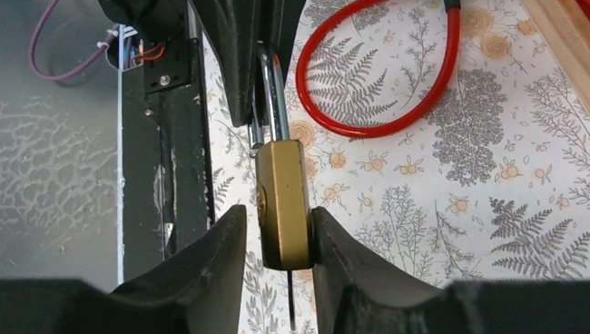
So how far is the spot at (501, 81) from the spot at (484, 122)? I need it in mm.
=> About 51 mm
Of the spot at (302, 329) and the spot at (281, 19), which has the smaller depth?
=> The spot at (281, 19)
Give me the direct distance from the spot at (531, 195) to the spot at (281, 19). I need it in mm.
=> About 353 mm
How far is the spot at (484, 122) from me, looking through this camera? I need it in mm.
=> About 418 mm
